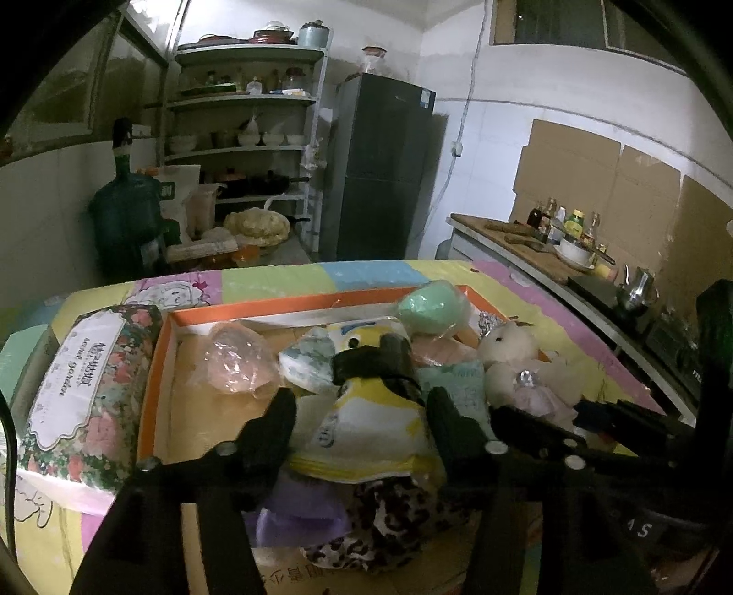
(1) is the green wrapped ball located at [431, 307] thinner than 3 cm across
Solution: No
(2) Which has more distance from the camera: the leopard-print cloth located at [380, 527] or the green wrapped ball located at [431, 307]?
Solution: green wrapped ball
